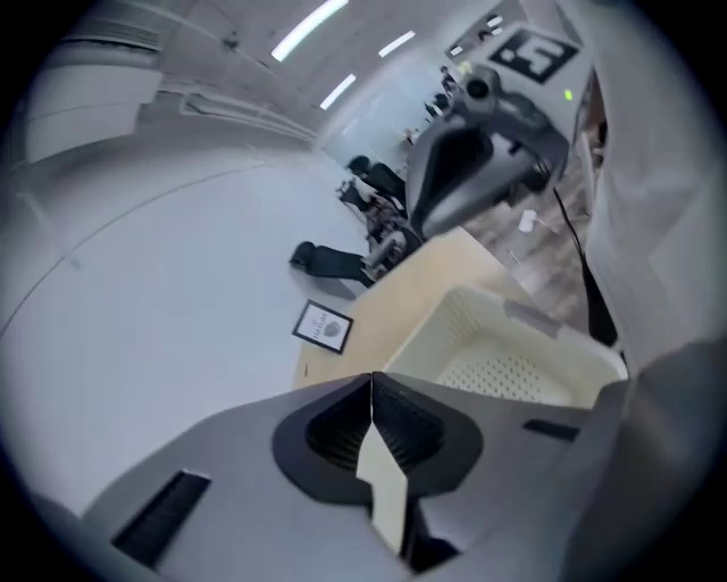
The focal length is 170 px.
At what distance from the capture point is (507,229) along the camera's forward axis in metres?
1.284

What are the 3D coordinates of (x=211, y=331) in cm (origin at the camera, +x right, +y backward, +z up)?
(-68.7, -60.7, -18.2)

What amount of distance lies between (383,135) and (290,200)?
3.442 metres

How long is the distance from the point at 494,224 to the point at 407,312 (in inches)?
65.45

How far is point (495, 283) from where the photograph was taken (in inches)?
12.46

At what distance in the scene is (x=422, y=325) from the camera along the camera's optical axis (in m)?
0.249

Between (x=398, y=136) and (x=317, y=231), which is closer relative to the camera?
(x=317, y=231)

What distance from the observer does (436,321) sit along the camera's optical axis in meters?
0.253

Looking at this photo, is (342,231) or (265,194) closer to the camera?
(265,194)

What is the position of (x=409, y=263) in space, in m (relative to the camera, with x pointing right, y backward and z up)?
(0.153, -0.581, 0.096)

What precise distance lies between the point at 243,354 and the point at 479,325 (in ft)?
2.933

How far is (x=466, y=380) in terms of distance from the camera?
26.3 cm

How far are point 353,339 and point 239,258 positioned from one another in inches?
34.64

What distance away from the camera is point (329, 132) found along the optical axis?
3640 mm

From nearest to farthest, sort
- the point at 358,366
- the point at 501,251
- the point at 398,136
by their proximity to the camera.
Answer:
1. the point at 358,366
2. the point at 501,251
3. the point at 398,136

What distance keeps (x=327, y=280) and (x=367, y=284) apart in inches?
16.02

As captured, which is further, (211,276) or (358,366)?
(211,276)

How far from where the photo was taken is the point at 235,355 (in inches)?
25.14

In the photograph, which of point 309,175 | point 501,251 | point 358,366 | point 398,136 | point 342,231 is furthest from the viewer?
point 398,136

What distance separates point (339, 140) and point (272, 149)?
95.04 inches

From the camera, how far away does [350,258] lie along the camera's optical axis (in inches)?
55.67

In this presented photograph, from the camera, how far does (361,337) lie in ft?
1.870

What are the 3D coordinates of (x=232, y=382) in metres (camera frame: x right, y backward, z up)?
(-0.559, -0.564, -0.386)
